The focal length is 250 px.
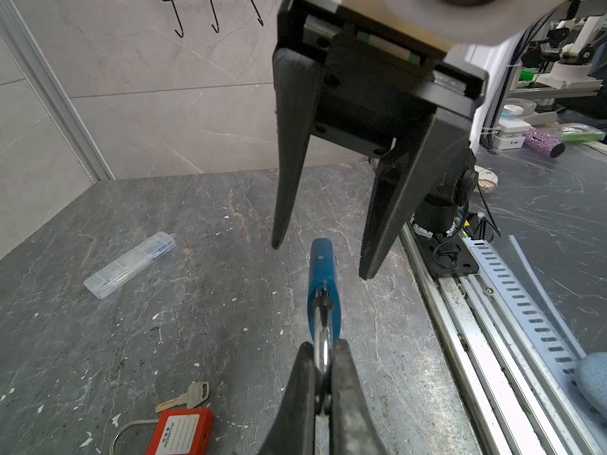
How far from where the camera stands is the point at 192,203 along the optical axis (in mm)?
577

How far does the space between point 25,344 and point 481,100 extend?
540mm

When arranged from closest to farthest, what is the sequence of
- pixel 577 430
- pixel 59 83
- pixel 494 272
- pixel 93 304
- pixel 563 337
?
1. pixel 577 430
2. pixel 563 337
3. pixel 494 272
4. pixel 93 304
5. pixel 59 83

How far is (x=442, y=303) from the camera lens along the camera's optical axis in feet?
1.07

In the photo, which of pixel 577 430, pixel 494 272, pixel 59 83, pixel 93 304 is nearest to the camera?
pixel 577 430

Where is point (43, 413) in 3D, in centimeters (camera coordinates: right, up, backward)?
(-26.9, -18.1, -30.0)

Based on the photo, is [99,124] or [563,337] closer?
[563,337]

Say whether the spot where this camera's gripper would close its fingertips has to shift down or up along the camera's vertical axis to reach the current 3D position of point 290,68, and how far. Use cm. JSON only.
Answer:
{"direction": "up", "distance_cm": 10.5}

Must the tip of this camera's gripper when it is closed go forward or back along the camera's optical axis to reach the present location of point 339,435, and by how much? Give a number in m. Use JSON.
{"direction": "back", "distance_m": 0.034}

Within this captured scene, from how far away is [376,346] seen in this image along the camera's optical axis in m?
0.30

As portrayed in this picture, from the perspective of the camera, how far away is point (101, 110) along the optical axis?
64.7cm

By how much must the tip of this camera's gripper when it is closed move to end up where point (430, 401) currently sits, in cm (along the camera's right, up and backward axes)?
(12.1, -11.7, -15.8)

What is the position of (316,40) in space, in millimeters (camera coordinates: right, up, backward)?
(6, 73, -103)

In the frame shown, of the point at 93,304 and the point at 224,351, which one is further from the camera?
the point at 93,304

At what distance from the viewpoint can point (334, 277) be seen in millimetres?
107

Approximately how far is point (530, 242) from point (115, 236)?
73.2cm

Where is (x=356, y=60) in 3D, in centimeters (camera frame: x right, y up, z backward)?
(2.2, 6.4, -10.0)

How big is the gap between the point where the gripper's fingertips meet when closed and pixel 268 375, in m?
0.23

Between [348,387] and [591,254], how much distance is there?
50.4cm

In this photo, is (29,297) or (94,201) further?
(94,201)

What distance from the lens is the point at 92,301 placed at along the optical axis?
40.5 centimetres

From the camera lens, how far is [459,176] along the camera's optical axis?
318 mm

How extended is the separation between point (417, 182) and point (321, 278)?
57mm

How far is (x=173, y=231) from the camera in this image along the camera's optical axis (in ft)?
1.67

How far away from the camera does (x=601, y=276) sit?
1.053 ft

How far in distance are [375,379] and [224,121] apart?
0.62 meters

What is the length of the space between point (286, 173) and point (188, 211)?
0.50 metres
